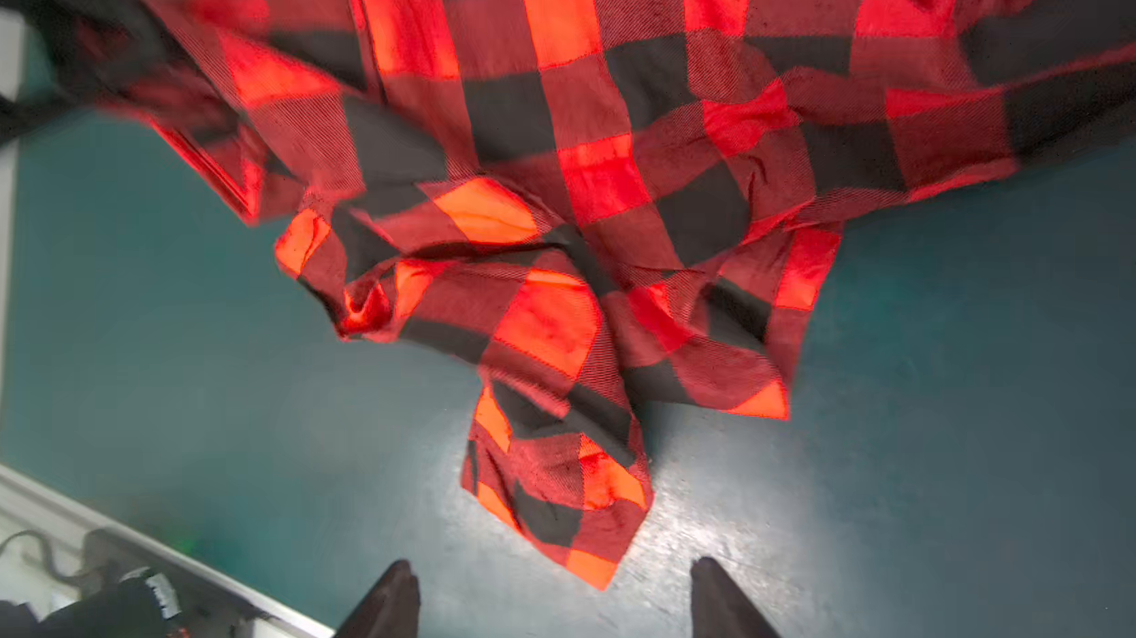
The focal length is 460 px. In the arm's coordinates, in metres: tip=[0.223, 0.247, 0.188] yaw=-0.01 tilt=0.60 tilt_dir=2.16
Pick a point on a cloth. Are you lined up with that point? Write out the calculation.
Cloth: at (569, 138)
Going straight down, the gripper lands at: (634, 441)
Gap right in the picture ≈ -0.034 m
Gap up in the picture ≈ 0.147 m
Picture right, in the arm's axes = (cos(yaw), sin(yaw)) = (cos(-0.01), sin(-0.01)) = (1.000, -0.010)
Picture up, in the arm's axes = (-sin(yaw), cos(yaw)) = (0.010, 1.000)
Move = gap right × picture right + gap up × picture up = -0.034 × (1.000, -0.010) + 0.147 × (0.010, 1.000) = (-0.033, 0.147) m
Goal = tip + move = (0.223, 0.247) + (-0.033, 0.147) = (0.190, 0.394) m
Length of the move = √((-0.033)² + 0.147²) = 0.151 m
Lined up (within 0.02 m)? 0.151 ≥ 0.02, so no
